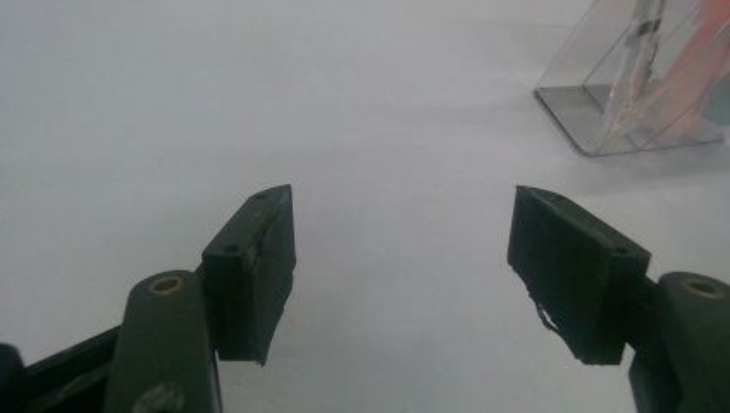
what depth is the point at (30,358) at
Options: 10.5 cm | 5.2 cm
10.5 cm
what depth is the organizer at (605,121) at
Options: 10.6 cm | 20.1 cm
20.1 cm
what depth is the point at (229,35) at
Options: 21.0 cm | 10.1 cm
21.0 cm
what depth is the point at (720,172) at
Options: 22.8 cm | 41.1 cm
22.8 cm
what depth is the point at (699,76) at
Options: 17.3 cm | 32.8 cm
17.3 cm
